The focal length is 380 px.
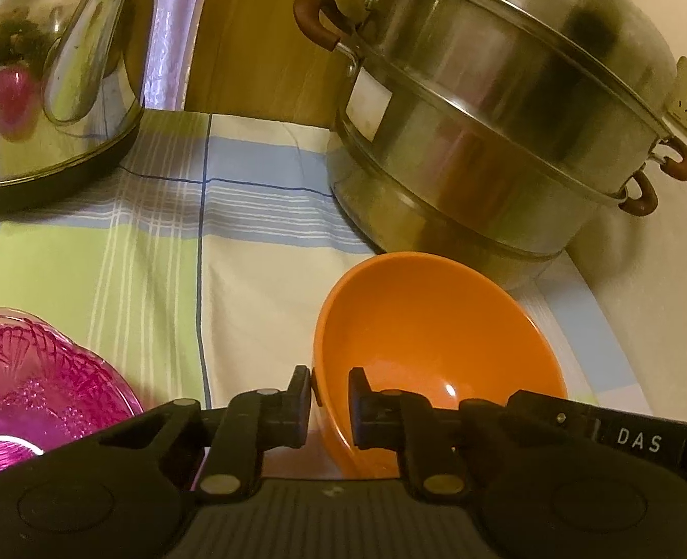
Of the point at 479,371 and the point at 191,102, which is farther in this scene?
the point at 191,102

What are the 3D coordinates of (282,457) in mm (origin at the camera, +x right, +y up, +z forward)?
(-32, -96, 189)

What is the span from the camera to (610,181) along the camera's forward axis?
0.23 m

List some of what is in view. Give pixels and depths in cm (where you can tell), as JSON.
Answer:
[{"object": "stacked steel steamer pot", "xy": [495, 137], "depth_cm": 21.4}, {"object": "orange bowl", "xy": [434, 336], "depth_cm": 22.7}, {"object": "shiny steel kettle", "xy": [35, 85], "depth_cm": 15.7}, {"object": "pink cut-glass bowl", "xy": [9, 382]}]

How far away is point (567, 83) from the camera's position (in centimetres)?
17.8

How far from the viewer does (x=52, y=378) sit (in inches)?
5.35

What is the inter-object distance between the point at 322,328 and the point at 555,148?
18.8cm

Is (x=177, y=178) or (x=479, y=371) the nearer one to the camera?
(x=479, y=371)

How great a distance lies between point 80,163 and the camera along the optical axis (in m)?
0.23

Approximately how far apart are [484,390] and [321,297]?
0.427ft

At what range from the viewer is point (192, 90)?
369 mm

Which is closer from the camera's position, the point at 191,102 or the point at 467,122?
the point at 467,122

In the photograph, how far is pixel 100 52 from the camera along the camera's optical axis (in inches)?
5.92

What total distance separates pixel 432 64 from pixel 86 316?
10.52 inches

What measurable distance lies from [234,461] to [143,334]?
0.17m

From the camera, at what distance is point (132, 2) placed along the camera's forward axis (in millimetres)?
188

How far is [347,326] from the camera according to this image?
19.6 cm

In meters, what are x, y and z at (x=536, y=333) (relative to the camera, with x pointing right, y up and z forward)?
(0.112, -0.031, 0.201)
